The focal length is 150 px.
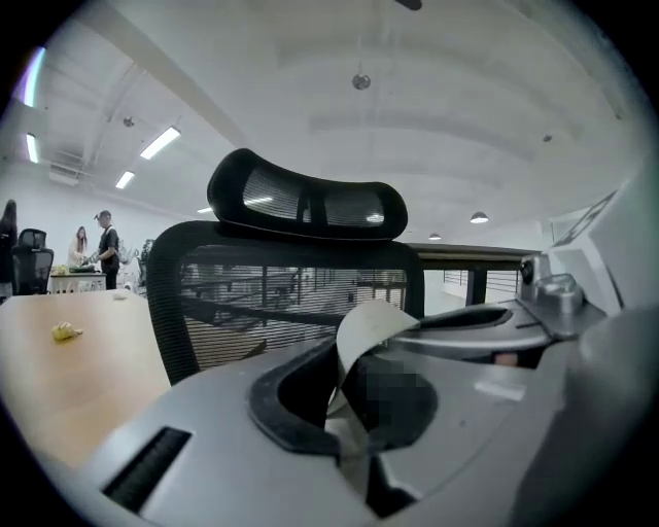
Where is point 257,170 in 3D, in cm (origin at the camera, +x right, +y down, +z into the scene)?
(-12.7, -15.9, 22.9)

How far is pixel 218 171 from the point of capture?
166 millimetres

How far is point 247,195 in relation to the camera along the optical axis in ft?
0.695

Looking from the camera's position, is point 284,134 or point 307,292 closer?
point 307,292

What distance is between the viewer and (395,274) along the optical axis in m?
0.334

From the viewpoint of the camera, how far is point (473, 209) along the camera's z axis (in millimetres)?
4535

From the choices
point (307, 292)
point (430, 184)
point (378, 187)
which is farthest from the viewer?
point (430, 184)

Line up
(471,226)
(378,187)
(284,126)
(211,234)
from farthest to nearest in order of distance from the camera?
(471,226), (284,126), (378,187), (211,234)

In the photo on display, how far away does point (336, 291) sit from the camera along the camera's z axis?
0.290 meters

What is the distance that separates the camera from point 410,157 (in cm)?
310.7

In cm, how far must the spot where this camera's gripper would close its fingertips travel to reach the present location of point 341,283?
18.6

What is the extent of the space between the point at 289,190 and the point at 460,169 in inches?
196.24

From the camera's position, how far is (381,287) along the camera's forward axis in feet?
1.065

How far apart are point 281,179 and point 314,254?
16.1 cm

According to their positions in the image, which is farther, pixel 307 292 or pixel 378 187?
pixel 378 187

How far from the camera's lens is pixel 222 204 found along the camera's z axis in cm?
18.4

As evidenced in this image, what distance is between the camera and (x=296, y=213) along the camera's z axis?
0.268 metres

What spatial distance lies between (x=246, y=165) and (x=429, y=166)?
462.1cm

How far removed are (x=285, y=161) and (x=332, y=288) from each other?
8.609 ft

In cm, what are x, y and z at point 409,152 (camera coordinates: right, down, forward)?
(179.2, -256.4, 295.4)

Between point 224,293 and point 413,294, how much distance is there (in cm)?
37.8

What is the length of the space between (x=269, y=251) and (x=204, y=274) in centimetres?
10.8

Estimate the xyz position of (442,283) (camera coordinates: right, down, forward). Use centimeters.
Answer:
(437.1, 82.4, 540.7)

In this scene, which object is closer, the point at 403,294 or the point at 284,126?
the point at 403,294

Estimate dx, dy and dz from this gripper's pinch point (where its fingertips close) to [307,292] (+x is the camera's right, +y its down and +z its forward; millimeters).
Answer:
(-51, -1, 159)

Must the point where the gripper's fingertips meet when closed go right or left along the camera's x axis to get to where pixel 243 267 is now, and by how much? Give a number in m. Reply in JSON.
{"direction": "left", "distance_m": 0.147}

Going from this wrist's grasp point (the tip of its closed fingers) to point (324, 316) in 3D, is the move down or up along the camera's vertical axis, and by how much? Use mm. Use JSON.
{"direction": "down", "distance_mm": 46}
